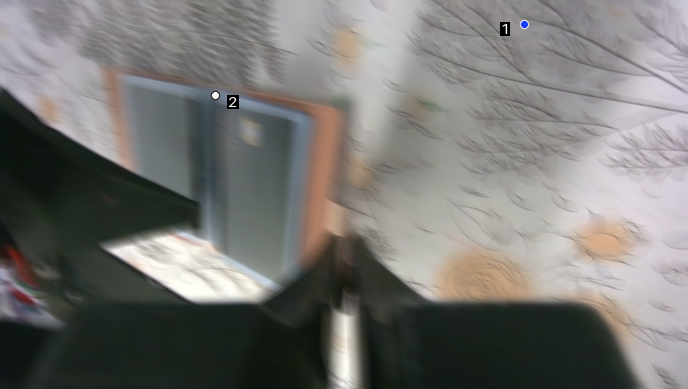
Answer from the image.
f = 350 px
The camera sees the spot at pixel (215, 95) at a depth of 16.7cm.
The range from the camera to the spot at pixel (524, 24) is 12.5cm.
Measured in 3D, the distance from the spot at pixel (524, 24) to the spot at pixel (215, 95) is 13.4cm.
